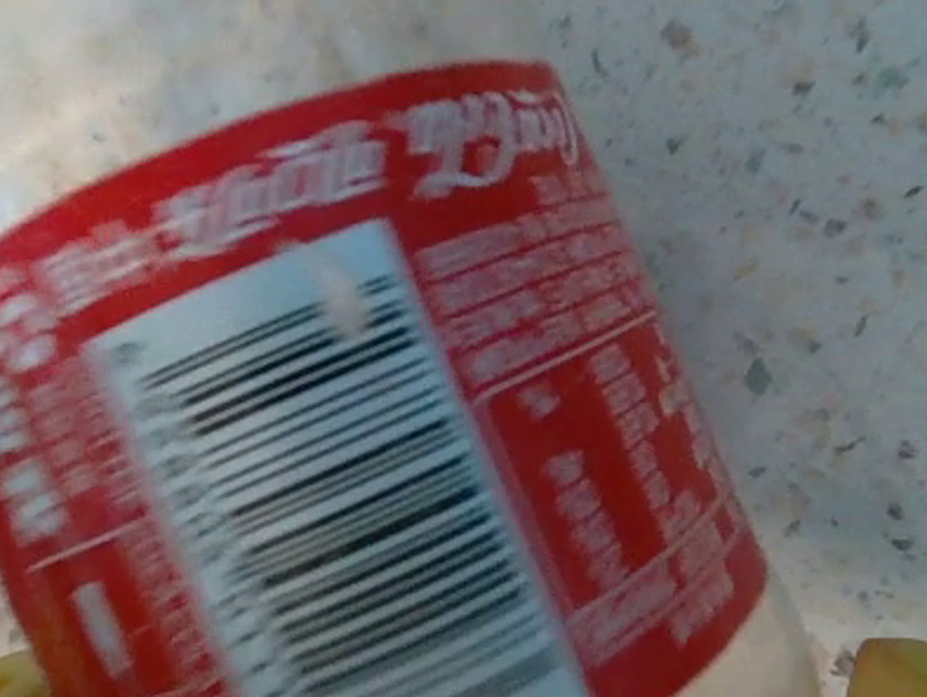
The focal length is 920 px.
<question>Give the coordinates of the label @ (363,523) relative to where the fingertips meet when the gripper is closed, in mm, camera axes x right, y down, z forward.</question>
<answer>(-7, -24, -38)</answer>
